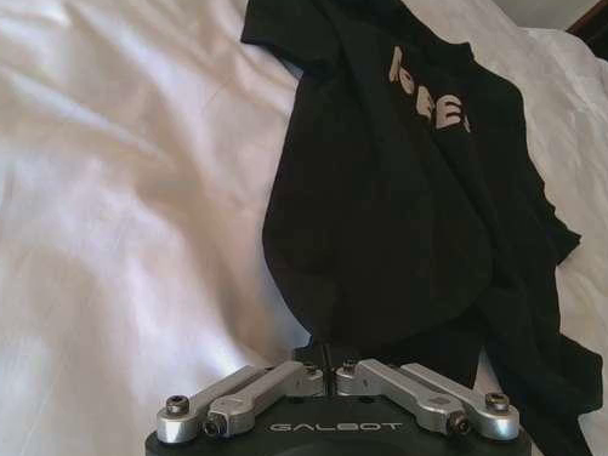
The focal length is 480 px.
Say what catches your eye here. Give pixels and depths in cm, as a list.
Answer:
- T-shirt (404, 189): 41.2 cm

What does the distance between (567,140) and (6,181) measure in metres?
1.002

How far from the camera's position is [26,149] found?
246 millimetres

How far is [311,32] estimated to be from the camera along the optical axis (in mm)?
482

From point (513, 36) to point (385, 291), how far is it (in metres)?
1.246

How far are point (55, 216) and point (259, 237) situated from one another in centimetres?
12.4

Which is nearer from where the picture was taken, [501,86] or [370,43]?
[370,43]

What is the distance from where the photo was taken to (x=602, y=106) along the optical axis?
4.534 feet

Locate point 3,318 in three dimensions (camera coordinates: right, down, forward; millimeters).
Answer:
(-126, 38, 195)

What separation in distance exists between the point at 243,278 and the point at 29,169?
0.129 metres

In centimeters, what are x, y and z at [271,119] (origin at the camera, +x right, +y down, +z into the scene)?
(-2.7, -8.7, 38.8)

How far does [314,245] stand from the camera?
33.0cm

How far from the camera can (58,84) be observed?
0.927ft

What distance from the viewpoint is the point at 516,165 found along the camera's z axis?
0.662 metres

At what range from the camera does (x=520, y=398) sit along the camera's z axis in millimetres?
383

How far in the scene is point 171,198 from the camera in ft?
0.930

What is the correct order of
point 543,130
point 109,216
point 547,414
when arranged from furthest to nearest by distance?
point 543,130 > point 547,414 > point 109,216

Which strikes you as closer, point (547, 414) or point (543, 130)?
point (547, 414)
